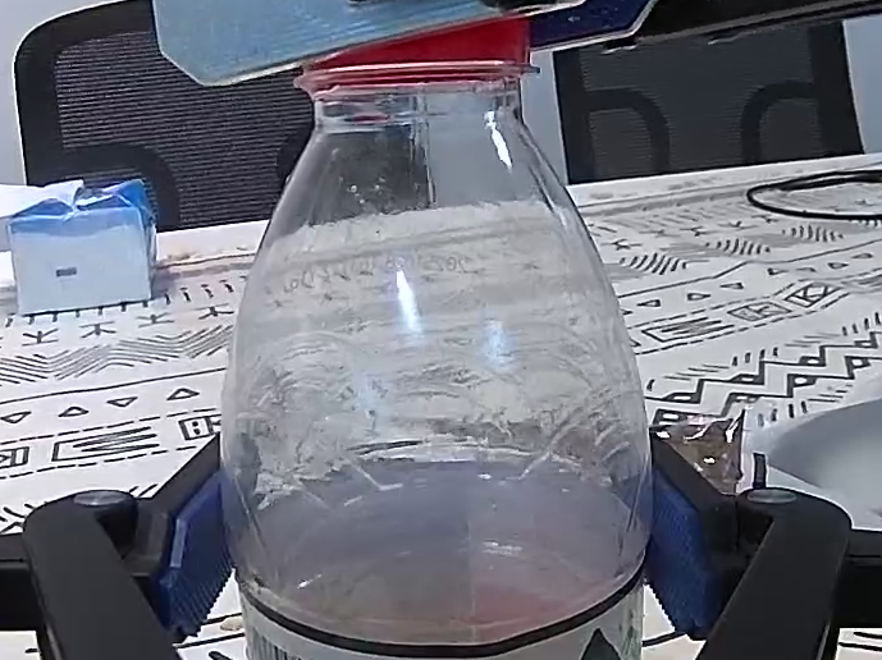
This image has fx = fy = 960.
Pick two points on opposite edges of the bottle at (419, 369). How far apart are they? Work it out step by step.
Real size ≈ 4.8 cm
Opposite edges: (227, 368), (638, 371)
Size in the image = √((638 - 227)² + (371 - 368)²) = 411 px
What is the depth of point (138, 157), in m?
0.963
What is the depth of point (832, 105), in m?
1.220
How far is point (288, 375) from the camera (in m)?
0.105
